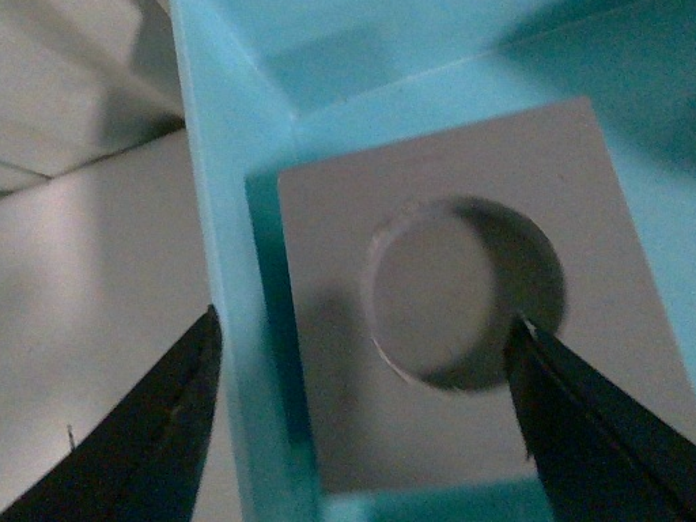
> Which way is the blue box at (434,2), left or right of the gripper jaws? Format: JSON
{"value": "right"}
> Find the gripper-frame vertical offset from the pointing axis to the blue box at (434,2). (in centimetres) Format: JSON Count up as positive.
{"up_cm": 3.1}
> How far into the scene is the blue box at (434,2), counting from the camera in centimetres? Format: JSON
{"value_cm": 21.5}
